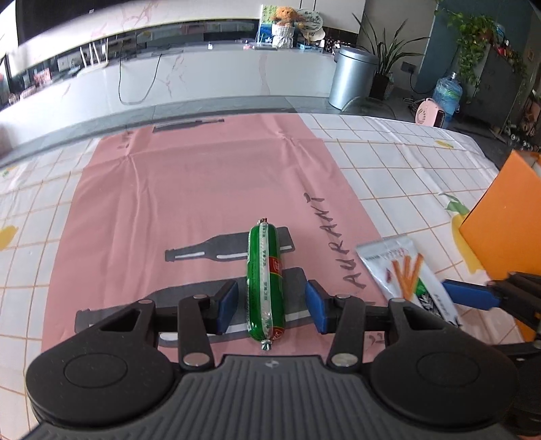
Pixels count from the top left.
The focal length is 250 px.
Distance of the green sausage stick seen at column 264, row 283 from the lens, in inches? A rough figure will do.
6

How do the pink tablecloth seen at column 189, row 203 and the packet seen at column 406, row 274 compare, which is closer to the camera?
packet

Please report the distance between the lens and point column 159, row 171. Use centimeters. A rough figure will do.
24

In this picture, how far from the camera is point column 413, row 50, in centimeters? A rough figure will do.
154

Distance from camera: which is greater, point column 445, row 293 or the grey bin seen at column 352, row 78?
grey bin seen at column 352, row 78

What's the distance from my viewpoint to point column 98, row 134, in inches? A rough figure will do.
40

